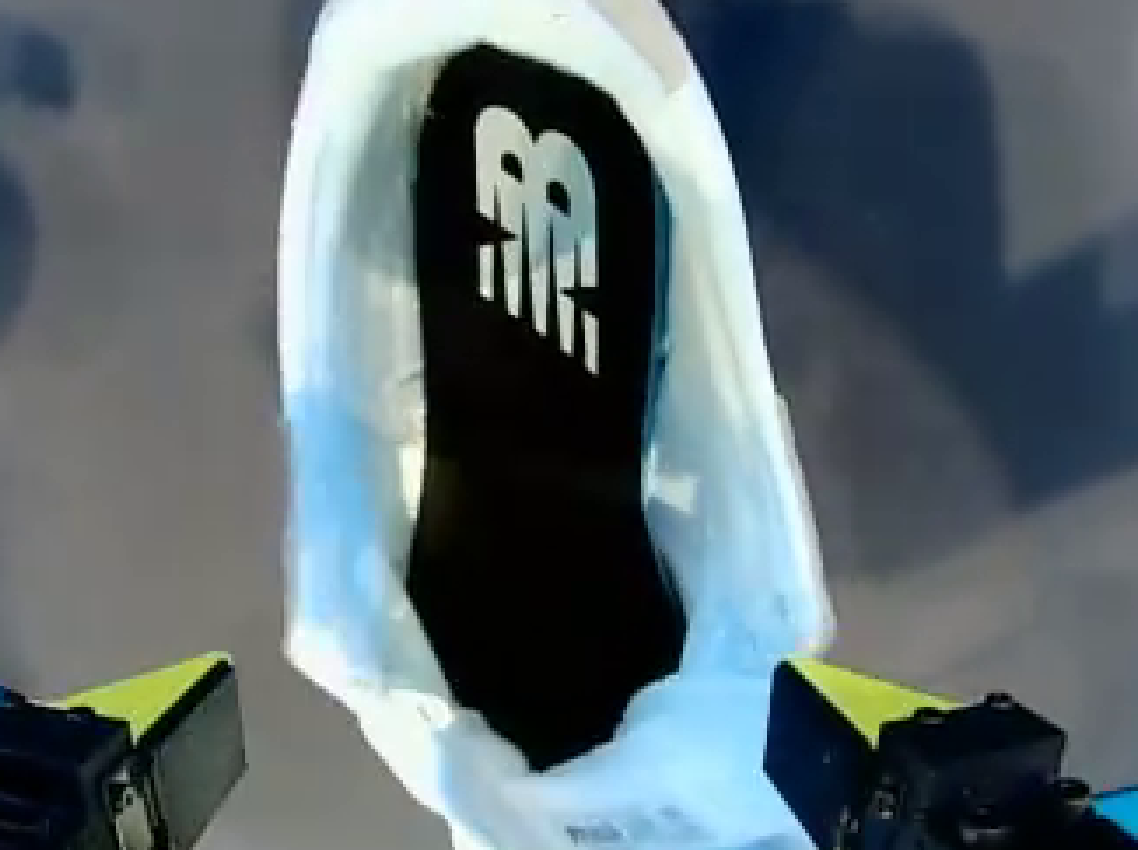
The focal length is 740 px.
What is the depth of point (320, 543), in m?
0.136
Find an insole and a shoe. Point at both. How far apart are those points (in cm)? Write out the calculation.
Insole: at (526, 529), depth ≈ 18.4 cm
Shoe: at (463, 204), depth ≈ 16.4 cm
Difference in the image plane ≈ 7.9 cm
Depth difference = 18.4 − 16.4 = 2.0 cm
Distance = √(difference in the image plane² + depth difference²) = √(7.9² + 2.0²) = 8.1 cm
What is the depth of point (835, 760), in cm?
8.3
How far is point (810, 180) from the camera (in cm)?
19.8
